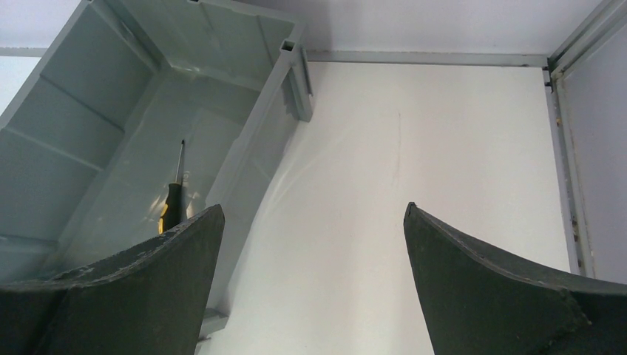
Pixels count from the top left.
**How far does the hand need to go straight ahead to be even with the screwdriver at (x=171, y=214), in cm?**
16.6

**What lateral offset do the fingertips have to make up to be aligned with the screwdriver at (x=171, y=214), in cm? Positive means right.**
-20.7

